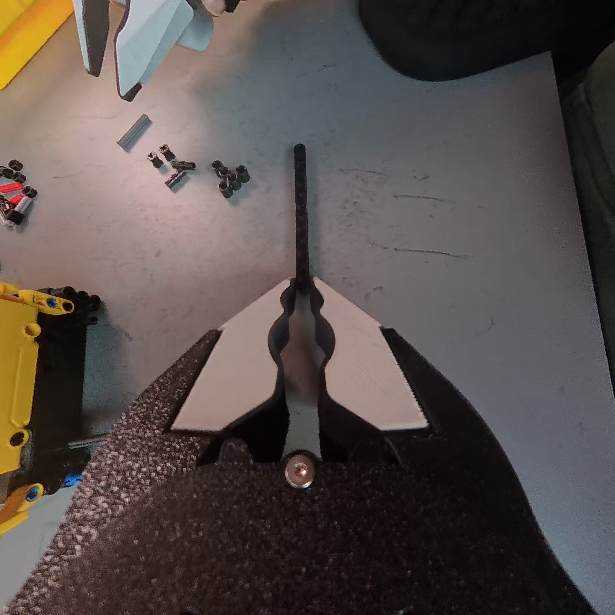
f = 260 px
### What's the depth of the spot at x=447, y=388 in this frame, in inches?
2.9 in

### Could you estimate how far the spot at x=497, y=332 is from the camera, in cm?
14.0 cm

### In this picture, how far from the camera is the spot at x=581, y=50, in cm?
18.1 cm

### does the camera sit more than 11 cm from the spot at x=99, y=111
Yes

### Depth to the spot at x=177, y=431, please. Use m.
0.063 m

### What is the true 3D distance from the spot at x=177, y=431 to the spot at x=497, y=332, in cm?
15.7 cm

